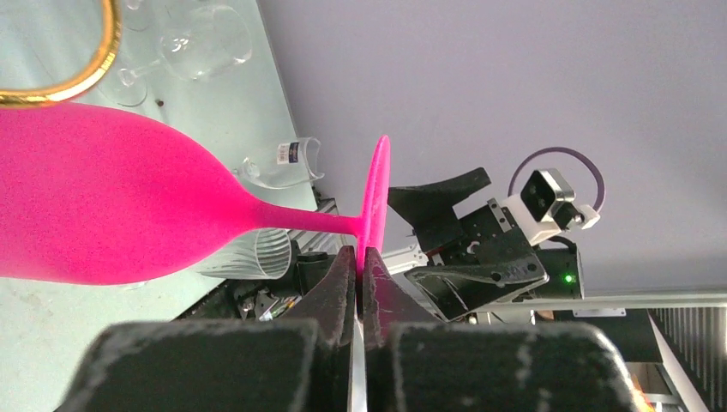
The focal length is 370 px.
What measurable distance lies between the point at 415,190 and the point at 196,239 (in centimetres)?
26.3

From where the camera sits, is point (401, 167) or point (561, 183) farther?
point (401, 167)

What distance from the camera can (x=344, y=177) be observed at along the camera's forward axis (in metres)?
0.889

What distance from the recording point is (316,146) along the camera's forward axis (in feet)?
1.456

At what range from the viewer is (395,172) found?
845mm

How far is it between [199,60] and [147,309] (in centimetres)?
29.5

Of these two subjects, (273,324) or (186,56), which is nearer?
(273,324)

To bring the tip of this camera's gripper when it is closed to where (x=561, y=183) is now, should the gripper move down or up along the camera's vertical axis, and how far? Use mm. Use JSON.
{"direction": "up", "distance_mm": 41}

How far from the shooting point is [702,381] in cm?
365.0

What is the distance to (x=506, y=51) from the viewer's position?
2.268 ft

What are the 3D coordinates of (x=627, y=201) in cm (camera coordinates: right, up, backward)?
(50.8, 1.1, -70.9)

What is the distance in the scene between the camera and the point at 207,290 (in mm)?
524

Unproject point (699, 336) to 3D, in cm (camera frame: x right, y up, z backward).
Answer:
(337.8, -131.7, -370.8)

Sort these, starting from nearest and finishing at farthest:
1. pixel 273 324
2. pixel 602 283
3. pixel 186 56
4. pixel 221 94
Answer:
pixel 273 324, pixel 186 56, pixel 221 94, pixel 602 283

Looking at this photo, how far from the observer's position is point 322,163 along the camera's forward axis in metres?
0.895

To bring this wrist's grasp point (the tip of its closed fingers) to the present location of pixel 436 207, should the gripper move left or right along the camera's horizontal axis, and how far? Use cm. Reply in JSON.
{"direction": "right", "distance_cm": 7.8}

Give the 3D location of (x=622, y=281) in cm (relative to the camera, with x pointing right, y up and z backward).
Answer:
(53.6, -15.5, -76.2)

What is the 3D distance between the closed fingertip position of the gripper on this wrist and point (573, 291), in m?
0.329

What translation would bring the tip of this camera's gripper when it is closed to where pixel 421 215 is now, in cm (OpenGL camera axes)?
(6.2, 0.8, -25.0)

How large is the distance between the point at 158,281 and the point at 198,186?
379 millimetres

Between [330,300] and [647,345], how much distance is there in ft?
3.403

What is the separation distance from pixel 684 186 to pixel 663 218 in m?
0.067

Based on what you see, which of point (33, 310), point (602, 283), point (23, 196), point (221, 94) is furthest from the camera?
point (602, 283)

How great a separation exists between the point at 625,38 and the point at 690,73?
0.120 m

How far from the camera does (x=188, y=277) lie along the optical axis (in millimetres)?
498

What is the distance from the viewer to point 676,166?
0.664m
